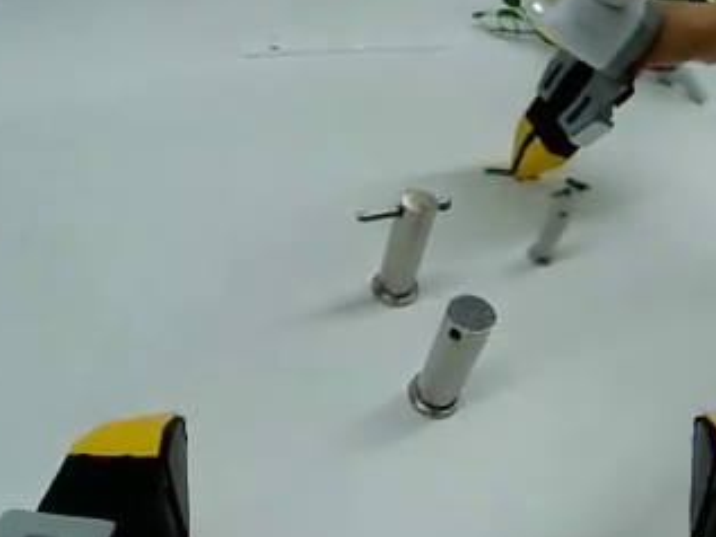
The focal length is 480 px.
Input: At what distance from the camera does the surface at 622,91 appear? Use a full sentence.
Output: From the lens, the surface at 622,91 is about 0.267 metres away.
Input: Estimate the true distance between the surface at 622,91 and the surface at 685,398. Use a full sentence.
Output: The surface at 685,398 lies at a distance from the surface at 622,91 of about 0.206 metres.
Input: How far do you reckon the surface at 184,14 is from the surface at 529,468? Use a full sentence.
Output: The straight-line distance between the surface at 184,14 and the surface at 529,468 is 0.663 metres.
